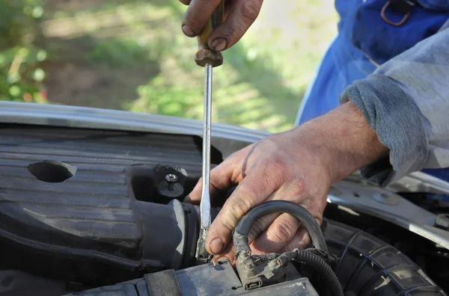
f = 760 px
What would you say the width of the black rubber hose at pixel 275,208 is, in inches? 2.8 inches
